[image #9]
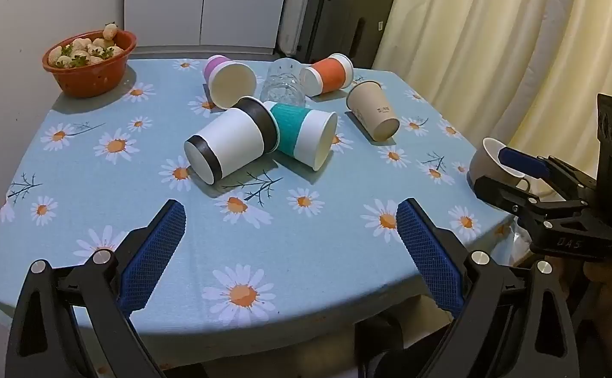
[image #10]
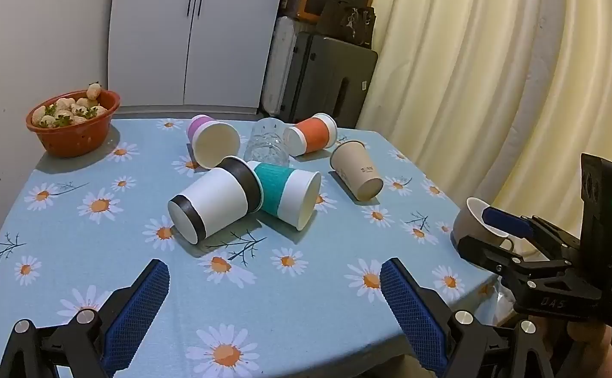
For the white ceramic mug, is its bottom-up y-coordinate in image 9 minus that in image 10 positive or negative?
positive
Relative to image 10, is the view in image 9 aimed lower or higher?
lower
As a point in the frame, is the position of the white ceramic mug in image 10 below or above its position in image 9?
below
